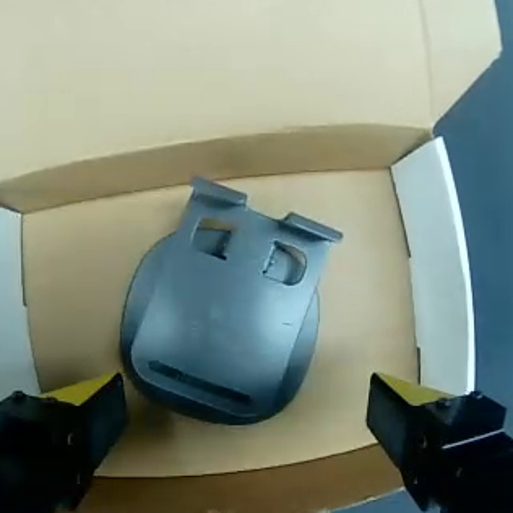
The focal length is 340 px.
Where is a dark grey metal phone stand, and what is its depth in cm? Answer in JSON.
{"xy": [221, 314], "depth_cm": 12.9}
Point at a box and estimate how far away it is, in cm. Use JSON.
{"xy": [257, 26], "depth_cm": 9.8}
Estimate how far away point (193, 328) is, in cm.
12.7
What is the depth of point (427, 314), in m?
0.144
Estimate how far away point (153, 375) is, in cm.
12.4
